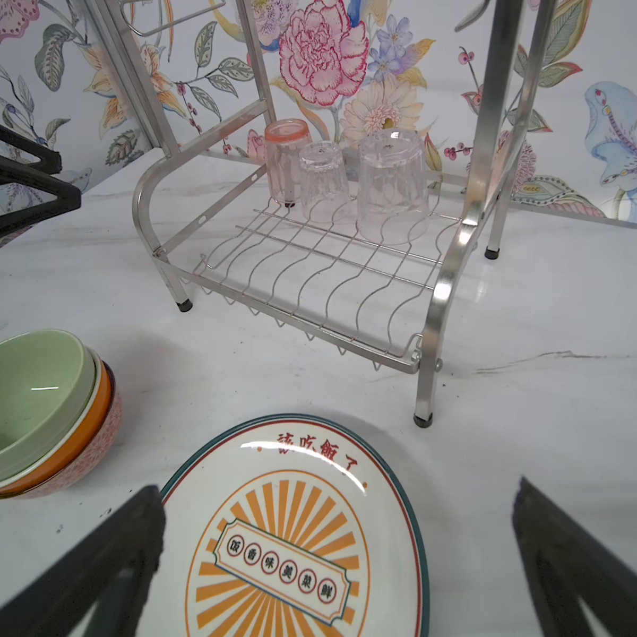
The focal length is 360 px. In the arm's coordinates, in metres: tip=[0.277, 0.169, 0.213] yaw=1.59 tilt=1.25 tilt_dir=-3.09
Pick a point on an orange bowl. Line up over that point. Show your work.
Orange bowl: at (102, 394)
Where the gripper would land: (364, 605)
Gap right in the image ≈ -0.203 m
Gap up in the image ≈ 0.126 m
Image right, in the arm's axes = (cos(yaw), sin(yaw)) = (cos(1.59), sin(1.59)) = (-0.019, 1.000)
Image up, in the arm's axes = (-sin(yaw), cos(yaw)) = (-1.000, -0.019)
Move = gap right · image right + gap up · image up = -0.203 · (-0.019, 1.000) + 0.126 · (-1.000, -0.019) = (-0.122, -0.205) m
New position = tip + move = (0.277, 0.169) + (-0.122, -0.205) = (0.155, -0.036) m
Length of the move = √((-0.122)² + (-0.205)²) = 0.239 m
Lined up before the move (within 0.02 m)? 0.239 ≥ 0.02, so no
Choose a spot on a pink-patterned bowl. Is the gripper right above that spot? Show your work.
Pink-patterned bowl: at (86, 457)
Where the gripper would land: (364, 605)
Gap right in the image ≈ -0.210 m
Gap up in the image ≈ 0.086 m
Image right, in the arm's axes = (cos(yaw), sin(yaw)) = (cos(1.59), sin(1.59)) = (-0.019, 1.000)
Image up, in the arm's axes = (-sin(yaw), cos(yaw)) = (-1.000, -0.019)
Move = gap right · image right + gap up · image up = -0.210 · (-0.019, 1.000) + 0.086 · (-1.000, -0.019) = (-0.082, -0.212) m
New position = tip + move = (0.277, 0.169) + (-0.082, -0.212) = (0.195, -0.043) m
Length of the move = √((-0.082)² + (-0.212)²) = 0.227 m
Lined up (within 0.02 m)? 0.227 ≥ 0.02, so no
